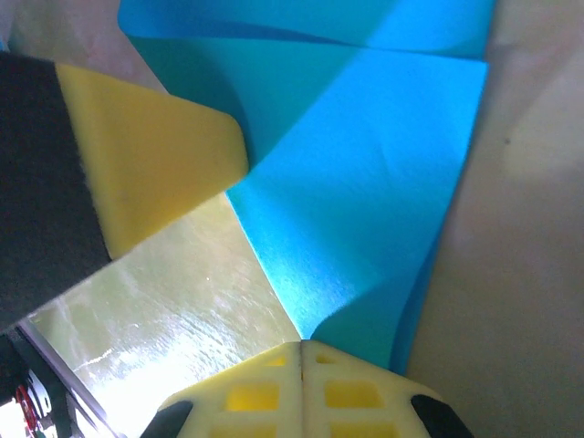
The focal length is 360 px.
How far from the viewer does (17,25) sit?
0.166 metres

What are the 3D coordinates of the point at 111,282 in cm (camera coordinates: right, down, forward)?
(-8.6, 2.9, 16.6)

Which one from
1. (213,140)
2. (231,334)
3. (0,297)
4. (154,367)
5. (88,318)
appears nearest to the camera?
(0,297)

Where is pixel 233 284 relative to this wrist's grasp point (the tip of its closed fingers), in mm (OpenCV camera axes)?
(-20, -17, 15)

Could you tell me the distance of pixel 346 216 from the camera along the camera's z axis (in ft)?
0.253

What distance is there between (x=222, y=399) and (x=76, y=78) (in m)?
0.063

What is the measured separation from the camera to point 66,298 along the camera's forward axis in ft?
0.704

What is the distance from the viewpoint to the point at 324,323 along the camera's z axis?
88mm

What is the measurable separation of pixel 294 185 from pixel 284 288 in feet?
0.093

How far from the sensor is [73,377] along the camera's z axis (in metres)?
0.244

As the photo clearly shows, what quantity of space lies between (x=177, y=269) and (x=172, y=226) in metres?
0.016

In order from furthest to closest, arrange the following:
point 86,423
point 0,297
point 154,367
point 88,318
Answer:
point 86,423 → point 88,318 → point 154,367 → point 0,297

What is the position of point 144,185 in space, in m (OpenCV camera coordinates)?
(-0.028, -0.006, 0.067)

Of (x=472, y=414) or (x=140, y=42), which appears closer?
(x=472, y=414)

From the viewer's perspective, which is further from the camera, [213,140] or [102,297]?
[102,297]

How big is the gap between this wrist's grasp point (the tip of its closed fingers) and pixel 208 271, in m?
0.042

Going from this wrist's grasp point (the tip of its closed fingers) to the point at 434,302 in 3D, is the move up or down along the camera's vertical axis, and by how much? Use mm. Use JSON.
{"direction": "up", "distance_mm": 20}

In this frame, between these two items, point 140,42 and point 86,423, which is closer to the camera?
point 140,42

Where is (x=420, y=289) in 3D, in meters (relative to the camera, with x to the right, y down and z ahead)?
(0.025, 0.014, 0.071)

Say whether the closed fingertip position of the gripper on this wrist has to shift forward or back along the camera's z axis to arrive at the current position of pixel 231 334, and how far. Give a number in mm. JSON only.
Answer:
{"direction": "forward", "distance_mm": 22}

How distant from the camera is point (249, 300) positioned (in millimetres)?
105

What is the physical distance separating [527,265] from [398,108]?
0.035m

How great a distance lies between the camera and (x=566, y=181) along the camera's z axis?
53 mm

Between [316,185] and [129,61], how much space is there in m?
0.083

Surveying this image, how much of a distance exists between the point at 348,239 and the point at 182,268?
0.070 meters

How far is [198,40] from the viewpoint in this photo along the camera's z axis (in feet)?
0.283

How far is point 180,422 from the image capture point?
0.058m
